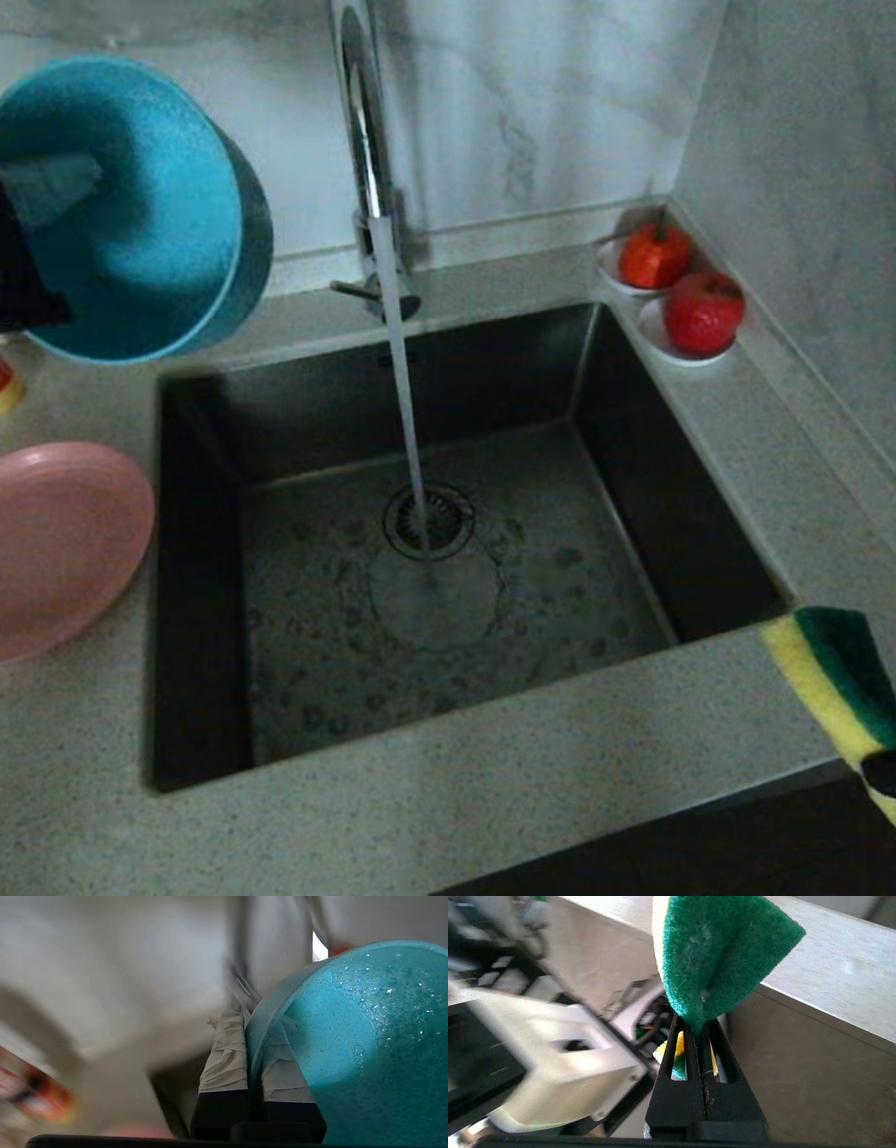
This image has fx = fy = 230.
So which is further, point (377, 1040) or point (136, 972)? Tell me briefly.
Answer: Point (136, 972) is more distant.
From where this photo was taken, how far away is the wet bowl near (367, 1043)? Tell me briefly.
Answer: Roughly 14.5cm from the viewpoint.
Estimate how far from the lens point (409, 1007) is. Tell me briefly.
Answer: Approximately 13.0cm.
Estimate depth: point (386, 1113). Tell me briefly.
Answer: About 13.2cm.
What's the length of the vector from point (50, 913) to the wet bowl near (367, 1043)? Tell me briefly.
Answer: ~37.8cm
